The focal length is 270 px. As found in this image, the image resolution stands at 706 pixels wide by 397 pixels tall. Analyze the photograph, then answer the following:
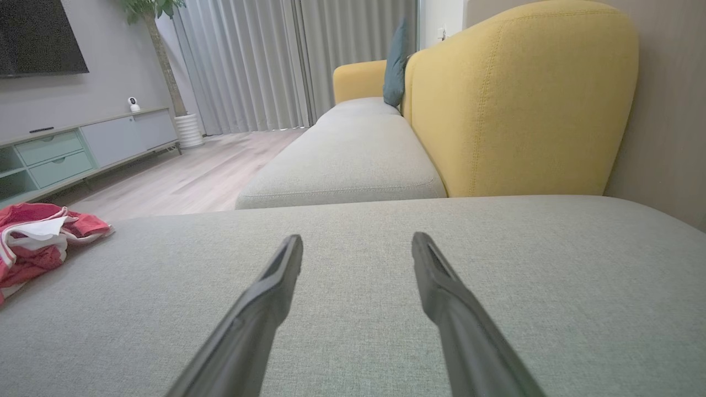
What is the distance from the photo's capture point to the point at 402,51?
66.11 inches

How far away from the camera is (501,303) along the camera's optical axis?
252 mm

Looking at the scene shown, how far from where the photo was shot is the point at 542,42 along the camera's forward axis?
453 mm

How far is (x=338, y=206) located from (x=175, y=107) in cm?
353.0

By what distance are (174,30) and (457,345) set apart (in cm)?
468.9

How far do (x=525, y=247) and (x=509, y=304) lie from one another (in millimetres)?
104

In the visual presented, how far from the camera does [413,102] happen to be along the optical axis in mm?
1415

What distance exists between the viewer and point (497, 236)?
13.56 inches

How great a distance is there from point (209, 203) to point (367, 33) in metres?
2.92

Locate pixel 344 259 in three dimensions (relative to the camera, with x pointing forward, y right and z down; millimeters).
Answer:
(327, -11, 47)

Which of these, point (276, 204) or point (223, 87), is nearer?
point (276, 204)

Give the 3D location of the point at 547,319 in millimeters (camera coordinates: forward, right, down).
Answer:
(233, 170, 87)

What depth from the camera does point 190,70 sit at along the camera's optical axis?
11.695 feet

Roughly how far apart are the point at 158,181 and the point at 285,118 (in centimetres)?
207.1

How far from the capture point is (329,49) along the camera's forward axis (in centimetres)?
336.1

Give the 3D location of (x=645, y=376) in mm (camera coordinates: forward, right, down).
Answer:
(183, 212, 113)

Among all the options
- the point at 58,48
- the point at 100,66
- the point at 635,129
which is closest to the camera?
the point at 635,129

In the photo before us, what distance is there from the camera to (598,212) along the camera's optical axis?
0.39 meters

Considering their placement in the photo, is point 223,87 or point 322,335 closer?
point 322,335

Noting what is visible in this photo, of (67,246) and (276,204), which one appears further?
(276,204)

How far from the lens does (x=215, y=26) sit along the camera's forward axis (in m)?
3.32

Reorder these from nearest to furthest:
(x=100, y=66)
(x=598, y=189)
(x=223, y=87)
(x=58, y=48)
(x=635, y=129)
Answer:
(x=635, y=129), (x=598, y=189), (x=58, y=48), (x=100, y=66), (x=223, y=87)

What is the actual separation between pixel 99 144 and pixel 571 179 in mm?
2895
